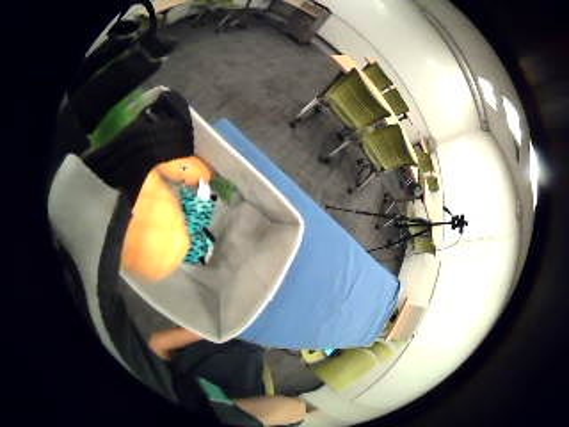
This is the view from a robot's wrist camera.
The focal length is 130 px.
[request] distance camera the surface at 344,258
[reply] roughly 16.2 inches
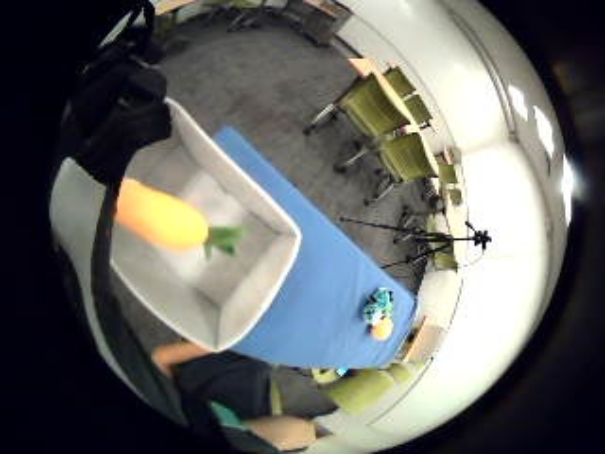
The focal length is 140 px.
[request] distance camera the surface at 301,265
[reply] roughly 13.7 inches
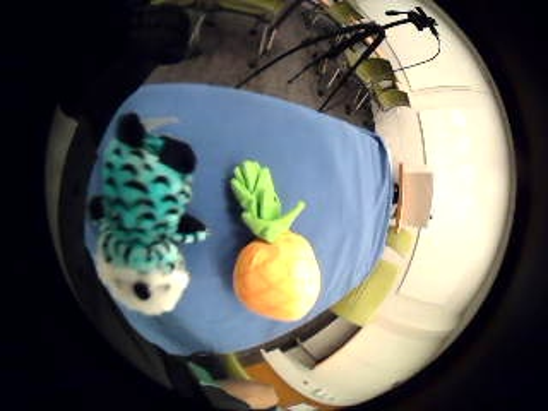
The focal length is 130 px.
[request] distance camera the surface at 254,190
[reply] roughly 4.6 inches
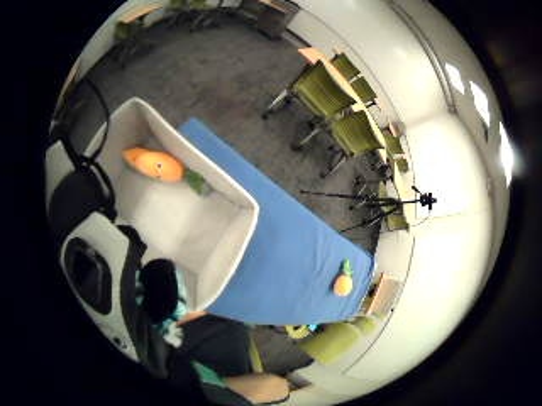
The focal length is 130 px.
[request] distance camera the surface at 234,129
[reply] roughly 45.2 inches
